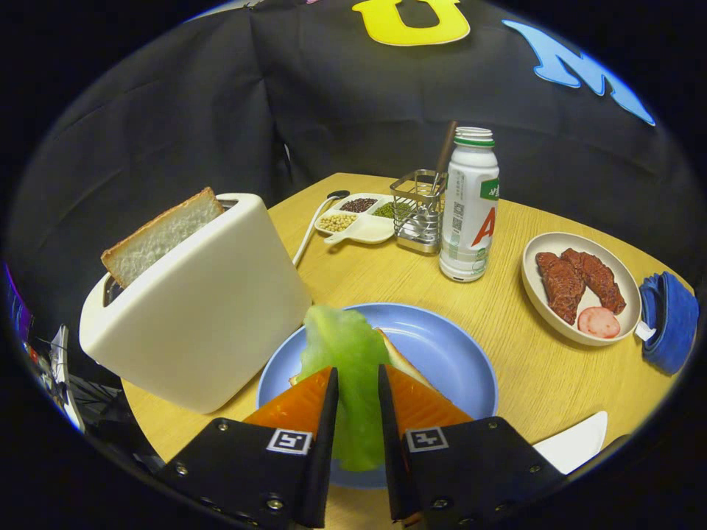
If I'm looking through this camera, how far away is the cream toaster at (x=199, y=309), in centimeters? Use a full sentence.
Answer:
The range from the camera to the cream toaster at (x=199, y=309) is 16 cm.
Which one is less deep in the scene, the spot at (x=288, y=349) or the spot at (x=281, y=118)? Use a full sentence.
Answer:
From the camera's viewpoint, the closer of the spot at (x=288, y=349) and the spot at (x=281, y=118) is the spot at (x=288, y=349).
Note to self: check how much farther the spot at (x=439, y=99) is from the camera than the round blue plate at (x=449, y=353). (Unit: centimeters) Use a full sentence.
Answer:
With the round blue plate at (x=449, y=353) set to zero depth, the spot at (x=439, y=99) sits at 20 cm.
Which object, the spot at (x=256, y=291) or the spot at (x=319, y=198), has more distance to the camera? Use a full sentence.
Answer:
Of the spot at (x=256, y=291) and the spot at (x=319, y=198), the camera is farther from the spot at (x=319, y=198).
